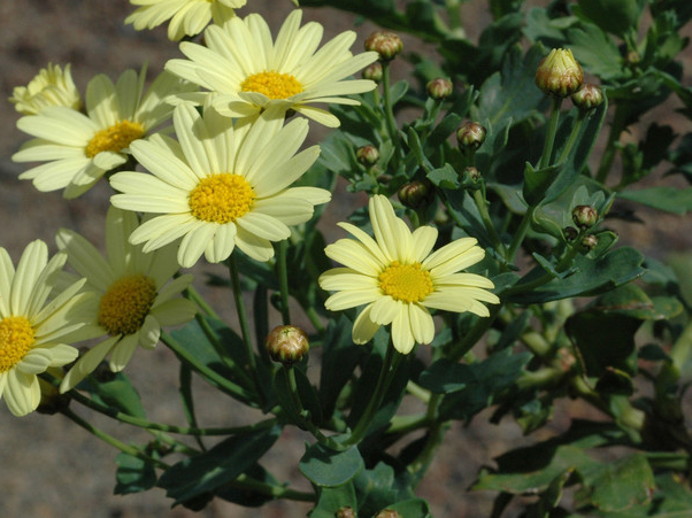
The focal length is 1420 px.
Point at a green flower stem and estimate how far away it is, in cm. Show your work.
Position in the image: (164, 426)
Opposite edges: (68, 394), (270, 426)
Span in pixels = sqrt((270 - 68)^2 + (426 - 394)^2) = 205 px
Actual span: about 5.5 cm
Distance = focal length * actual span / span in pixels = 1420 * 5.5 / 205 = 38.1 cm
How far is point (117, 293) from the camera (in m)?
0.377
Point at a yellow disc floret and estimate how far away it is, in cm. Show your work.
Position in the image: (221, 198)
Opposite edges: (190, 205), (253, 192)
Span in pixels = sqrt((253 - 190)^2 + (205 - 192)^2) = 64 px
Actual span: about 1.6 cm
Distance = focal length * actual span / span in pixels = 1420 * 1.6 / 64 = 35.5 cm
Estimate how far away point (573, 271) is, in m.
0.361
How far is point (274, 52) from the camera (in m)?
0.392
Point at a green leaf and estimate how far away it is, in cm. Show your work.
Position in the image: (216, 464)
Opposite edges: (167, 491), (281, 430)
Span in pixels = sqrt((281 - 167)^2 + (491 - 430)^2) = 129 px
Actual span: about 3.6 cm
Distance = focal length * actual span / span in pixels = 1420 * 3.6 / 129 = 39.6 cm
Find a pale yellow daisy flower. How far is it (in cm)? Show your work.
Position in the image: (220, 185)
Opposite edges: (112, 201), (312, 164)
Span in pixels = sqrt((312 - 112)^2 + (201 - 164)^2) = 203 px
Actual span: about 5.2 cm
Distance = focal length * actual span / span in pixels = 1420 * 5.2 / 203 = 36.4 cm
